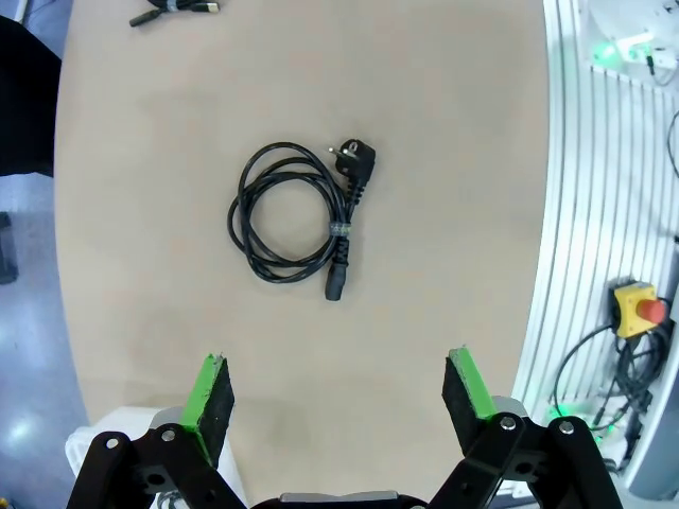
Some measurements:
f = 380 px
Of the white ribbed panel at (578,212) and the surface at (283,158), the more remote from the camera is the white ribbed panel at (578,212).
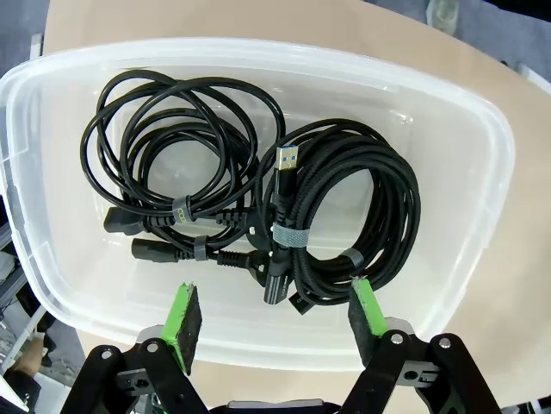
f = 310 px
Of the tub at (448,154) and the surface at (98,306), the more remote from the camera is the surface at (98,306).
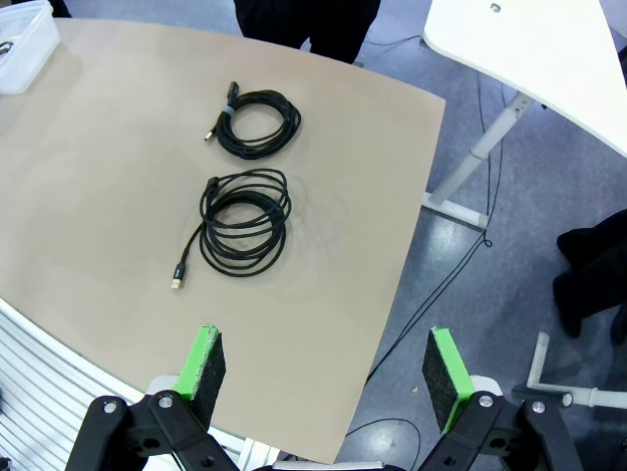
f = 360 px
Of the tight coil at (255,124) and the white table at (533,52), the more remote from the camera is the white table.
